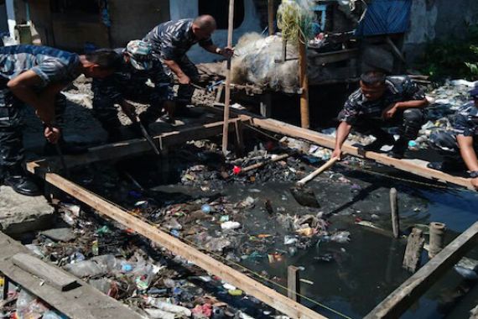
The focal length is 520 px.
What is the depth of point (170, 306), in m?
4.148
